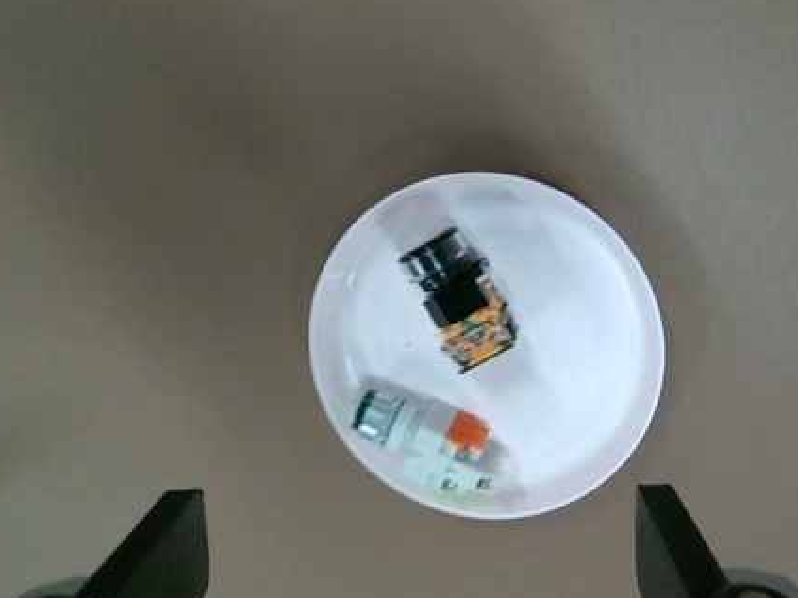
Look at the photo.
the white plate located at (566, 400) depth along approach from the jaw tips: 21.2 cm
the white plate offset from gripper (L/R): right: 6.4 cm
